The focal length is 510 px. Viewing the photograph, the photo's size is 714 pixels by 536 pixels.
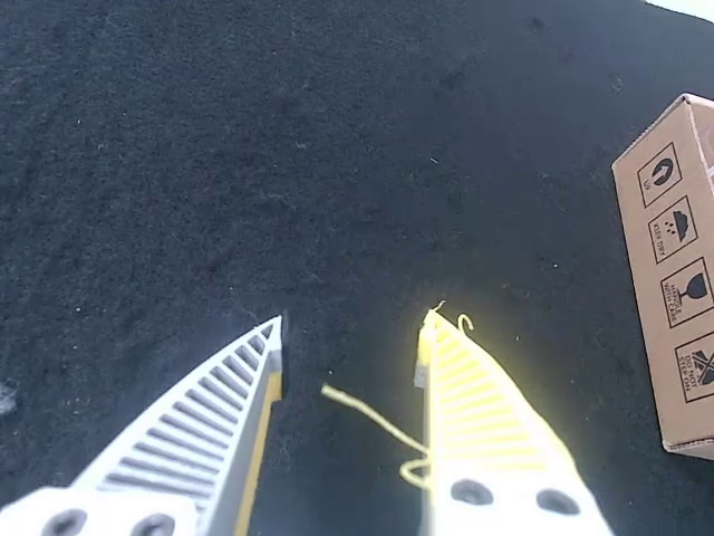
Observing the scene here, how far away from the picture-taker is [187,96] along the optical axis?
0.242m

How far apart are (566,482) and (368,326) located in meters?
0.128

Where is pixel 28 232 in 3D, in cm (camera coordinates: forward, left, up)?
(19.1, 11.9, 1.1)

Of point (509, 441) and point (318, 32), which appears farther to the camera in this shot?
point (318, 32)

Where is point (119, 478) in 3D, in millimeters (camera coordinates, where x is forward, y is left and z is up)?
(83, 36, -35)

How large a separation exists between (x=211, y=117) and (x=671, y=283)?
218 mm

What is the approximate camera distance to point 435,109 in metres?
0.275

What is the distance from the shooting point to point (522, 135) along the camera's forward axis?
0.917ft

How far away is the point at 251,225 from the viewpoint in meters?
0.215

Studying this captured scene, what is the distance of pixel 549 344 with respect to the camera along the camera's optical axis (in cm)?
21.9

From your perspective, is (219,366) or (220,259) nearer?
(219,366)

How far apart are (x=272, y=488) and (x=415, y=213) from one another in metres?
0.132

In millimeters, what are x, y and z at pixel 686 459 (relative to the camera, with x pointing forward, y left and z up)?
(207, -140, -81)

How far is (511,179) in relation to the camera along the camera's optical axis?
26.2 cm

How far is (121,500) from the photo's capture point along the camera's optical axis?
0.072 meters

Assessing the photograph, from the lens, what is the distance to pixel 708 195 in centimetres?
20.9

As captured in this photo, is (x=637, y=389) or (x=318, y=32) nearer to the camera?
(x=637, y=389)

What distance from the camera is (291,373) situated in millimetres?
188

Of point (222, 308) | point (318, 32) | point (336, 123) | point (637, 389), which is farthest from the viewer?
point (318, 32)

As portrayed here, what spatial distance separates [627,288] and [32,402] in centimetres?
25.0

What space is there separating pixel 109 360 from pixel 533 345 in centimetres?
16.7

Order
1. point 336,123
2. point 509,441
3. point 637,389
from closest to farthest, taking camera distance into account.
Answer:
point 509,441 → point 637,389 → point 336,123

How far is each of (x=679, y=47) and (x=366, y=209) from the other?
29.0cm
